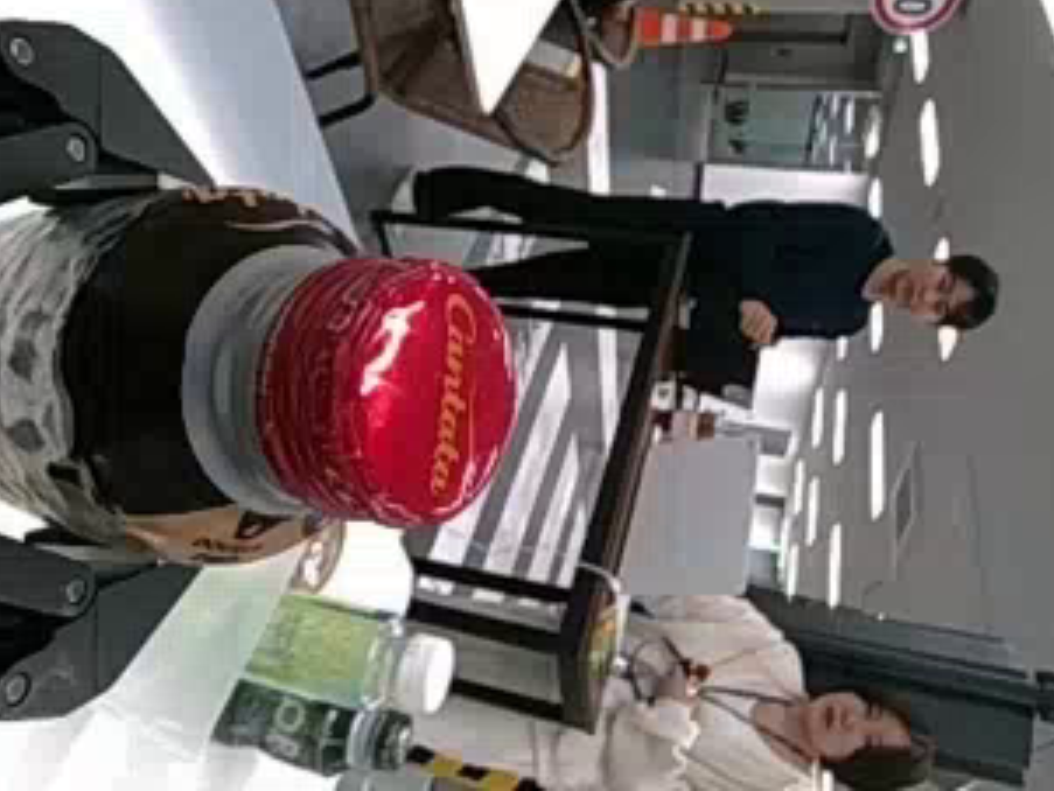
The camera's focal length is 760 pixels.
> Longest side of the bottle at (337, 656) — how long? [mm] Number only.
105
